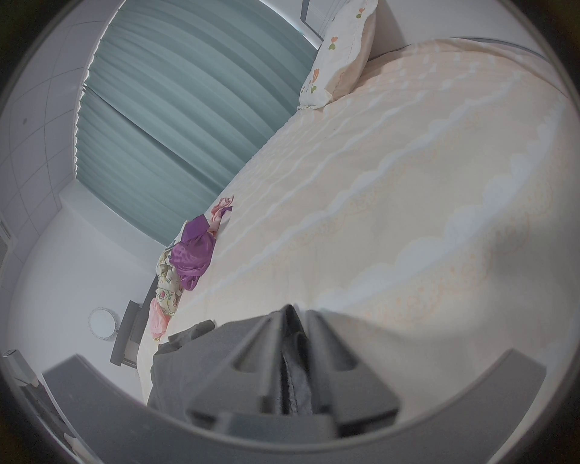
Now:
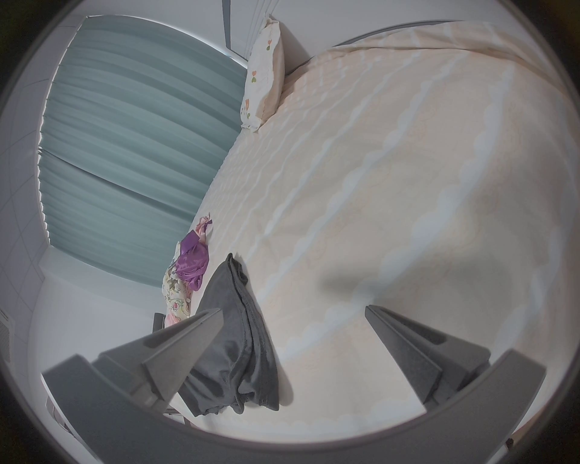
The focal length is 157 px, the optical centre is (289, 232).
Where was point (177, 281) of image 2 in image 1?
[171, 268]
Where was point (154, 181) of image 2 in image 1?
[191, 144]
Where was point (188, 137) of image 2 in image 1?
[237, 107]
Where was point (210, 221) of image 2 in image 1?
[230, 207]
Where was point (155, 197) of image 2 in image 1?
[188, 161]
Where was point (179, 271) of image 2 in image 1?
[174, 261]
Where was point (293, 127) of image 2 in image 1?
[395, 108]
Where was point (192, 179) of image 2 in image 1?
[231, 152]
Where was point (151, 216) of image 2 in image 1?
[180, 178]
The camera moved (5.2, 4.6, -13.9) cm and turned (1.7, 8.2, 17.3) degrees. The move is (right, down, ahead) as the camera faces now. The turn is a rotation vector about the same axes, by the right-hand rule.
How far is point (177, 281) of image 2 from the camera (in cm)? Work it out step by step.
In image 1: (171, 268)
Lens distortion: too large to triangulate
Depth ≈ 47.6 cm
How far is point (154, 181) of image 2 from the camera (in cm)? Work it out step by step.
In image 1: (191, 144)
Lens distortion: too large to triangulate
Depth ≈ 123.3 cm
